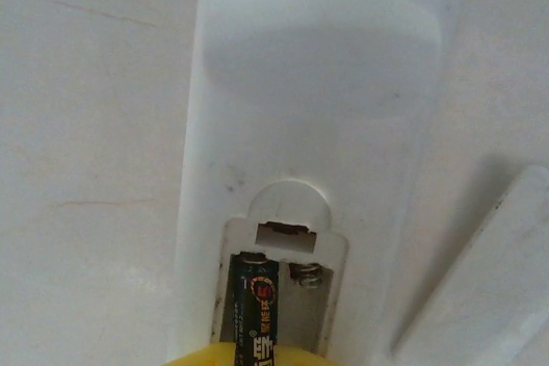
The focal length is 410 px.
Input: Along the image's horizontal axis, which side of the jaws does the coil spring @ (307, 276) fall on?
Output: right
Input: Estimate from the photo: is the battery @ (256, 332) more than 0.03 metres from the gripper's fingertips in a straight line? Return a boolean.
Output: false
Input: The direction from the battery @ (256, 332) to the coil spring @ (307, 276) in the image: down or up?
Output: up
